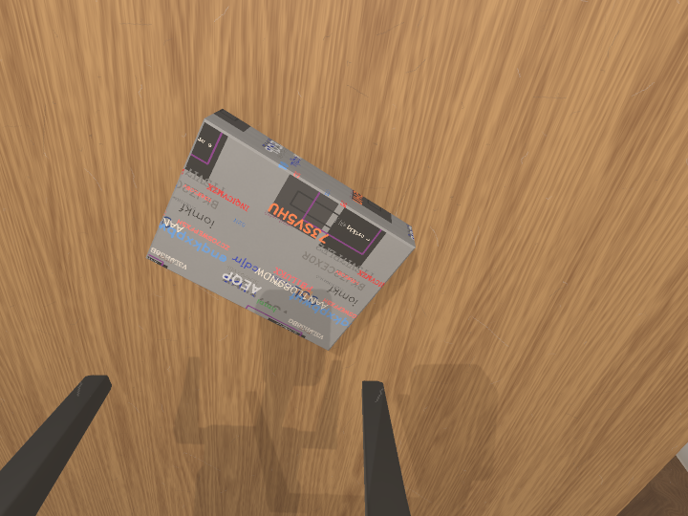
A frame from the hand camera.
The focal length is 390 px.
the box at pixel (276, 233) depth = 162 millimetres
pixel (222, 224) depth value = 161 millimetres
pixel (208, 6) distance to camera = 142 millimetres
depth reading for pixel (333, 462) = 274 millimetres
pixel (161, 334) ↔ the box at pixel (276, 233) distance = 112 millimetres
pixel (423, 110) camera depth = 155 millimetres
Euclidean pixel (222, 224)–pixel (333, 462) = 197 millimetres
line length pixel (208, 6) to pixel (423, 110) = 87 millimetres
